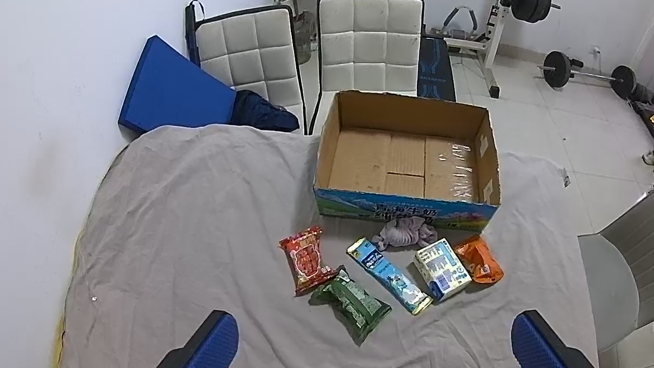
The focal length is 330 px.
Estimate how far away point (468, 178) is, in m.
0.64
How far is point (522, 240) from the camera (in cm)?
57.5
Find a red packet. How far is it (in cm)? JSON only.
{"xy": [307, 260], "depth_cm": 52.4}
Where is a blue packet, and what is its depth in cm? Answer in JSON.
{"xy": [389, 283], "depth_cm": 51.7}
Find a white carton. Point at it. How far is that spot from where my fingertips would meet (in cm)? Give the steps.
Where the fingertips would meet: pixel (373, 300), depth: about 13.1 cm
White carton: pixel (441, 269), depth: about 51.2 cm
Forward = object depth - fingertip depth = 51.2 - 13.1 = 38.1 cm
Right of the fingertips: about 10.7 cm
Down from the fingertips: about 5.2 cm
Straight-line distance = sqrt(forward^2 + right^2 + down^2) = sqrt(38.1^2 + 10.7^2 + 5.2^2) = 39.9 cm
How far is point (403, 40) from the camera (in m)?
1.06
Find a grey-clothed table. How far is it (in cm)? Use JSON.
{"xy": [183, 226], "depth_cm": 54.4}
